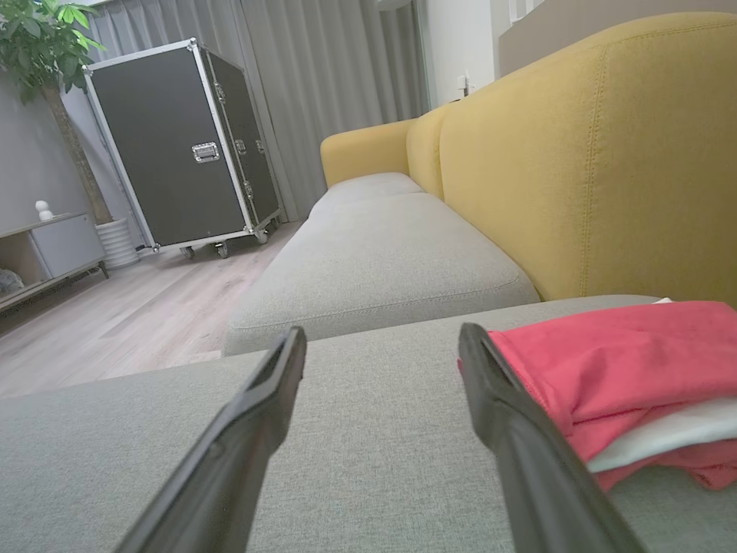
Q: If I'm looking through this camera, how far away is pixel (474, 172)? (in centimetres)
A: It's 104.0 centimetres away.
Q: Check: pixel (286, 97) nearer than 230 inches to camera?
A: yep
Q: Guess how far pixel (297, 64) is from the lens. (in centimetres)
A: About 337.7 centimetres.
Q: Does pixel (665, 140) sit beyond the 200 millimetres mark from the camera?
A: yep
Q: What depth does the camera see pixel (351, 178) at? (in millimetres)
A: Close to 2785 millimetres.
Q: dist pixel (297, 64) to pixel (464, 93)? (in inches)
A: 71.9 inches
